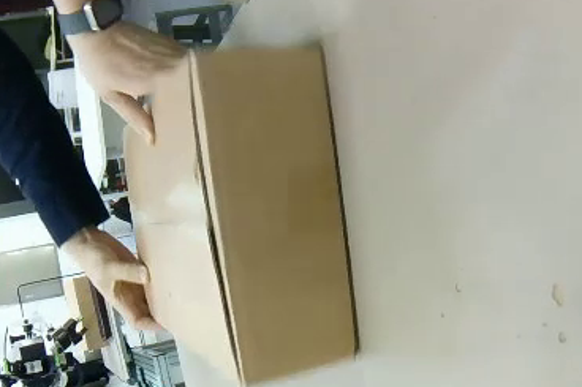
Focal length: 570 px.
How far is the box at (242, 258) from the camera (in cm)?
42.1
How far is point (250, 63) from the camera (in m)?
0.40
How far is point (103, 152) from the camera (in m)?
1.66
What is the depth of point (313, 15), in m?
0.42
